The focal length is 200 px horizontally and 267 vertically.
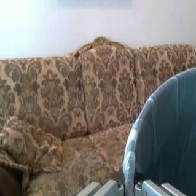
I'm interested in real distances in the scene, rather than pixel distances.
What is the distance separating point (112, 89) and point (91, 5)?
66.7 cm

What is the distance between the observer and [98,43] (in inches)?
76.75

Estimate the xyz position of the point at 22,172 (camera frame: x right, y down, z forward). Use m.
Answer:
(-0.419, 0.313, 1.142)

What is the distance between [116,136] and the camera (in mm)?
1621

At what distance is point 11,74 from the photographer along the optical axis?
155.8 centimetres

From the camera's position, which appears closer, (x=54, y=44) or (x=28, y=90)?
(x=28, y=90)

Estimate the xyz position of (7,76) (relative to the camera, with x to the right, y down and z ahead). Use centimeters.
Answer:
(-66.2, -11.8, 154.7)

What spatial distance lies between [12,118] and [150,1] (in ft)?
5.49

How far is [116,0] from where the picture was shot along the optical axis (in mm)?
2080

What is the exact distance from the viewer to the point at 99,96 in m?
1.79

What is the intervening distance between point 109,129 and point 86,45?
0.64 m

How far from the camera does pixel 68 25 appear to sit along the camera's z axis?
1950 mm

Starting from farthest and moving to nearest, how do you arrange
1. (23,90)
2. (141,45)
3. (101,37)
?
(141,45) > (101,37) > (23,90)

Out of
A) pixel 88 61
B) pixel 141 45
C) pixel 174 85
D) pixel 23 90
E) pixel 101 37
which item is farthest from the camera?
pixel 141 45

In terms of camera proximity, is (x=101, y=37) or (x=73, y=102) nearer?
(x=73, y=102)

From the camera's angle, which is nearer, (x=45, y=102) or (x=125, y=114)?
(x=45, y=102)

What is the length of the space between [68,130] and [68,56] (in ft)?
1.58

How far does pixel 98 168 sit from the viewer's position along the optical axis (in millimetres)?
1242

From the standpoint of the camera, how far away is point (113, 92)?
1832 millimetres

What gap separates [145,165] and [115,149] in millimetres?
1240

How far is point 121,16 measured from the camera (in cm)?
211.8

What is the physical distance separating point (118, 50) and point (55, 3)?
2.149ft

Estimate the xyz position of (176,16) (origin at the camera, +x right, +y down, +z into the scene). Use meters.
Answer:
(0.946, -0.731, 2.348)
